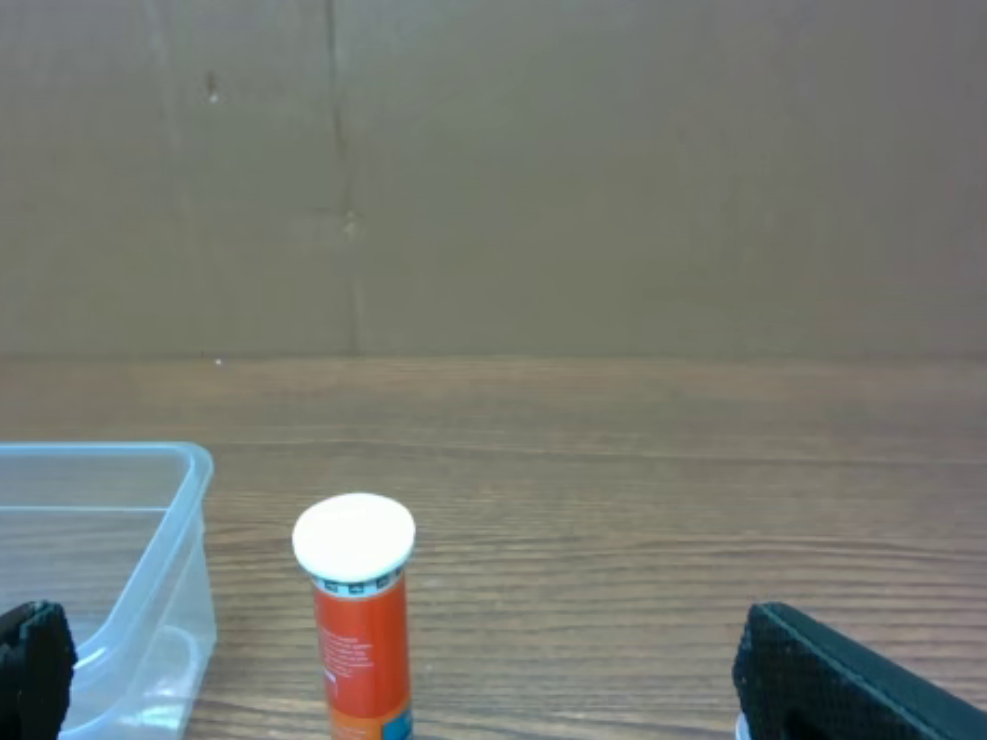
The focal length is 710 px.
left/right distance from the fingertips to the white cap at 353,535 1.2 centimetres left.
would 5 centimetres of forward travel leave the gripper short of the white cap at 353,535 Yes.
